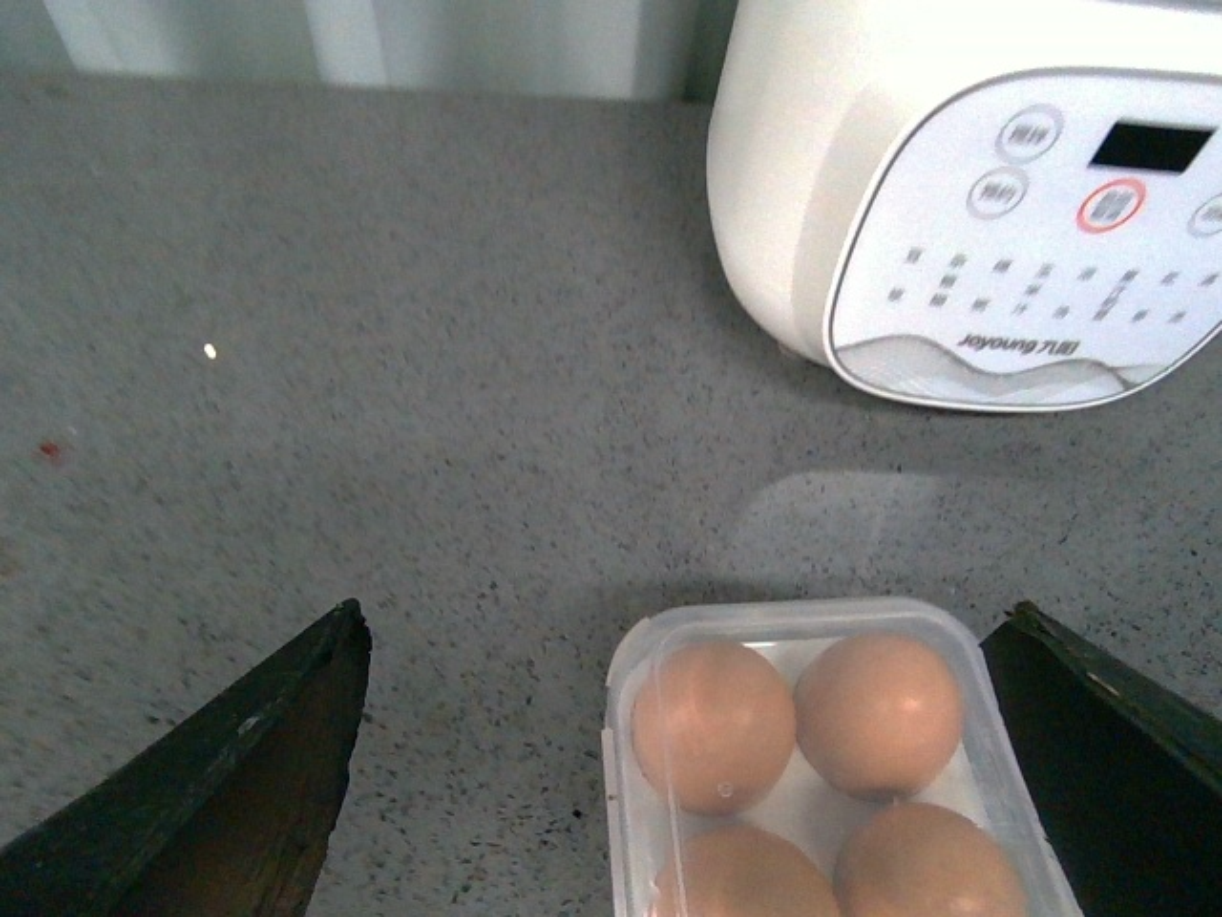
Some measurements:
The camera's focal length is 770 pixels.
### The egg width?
0.039 meters.

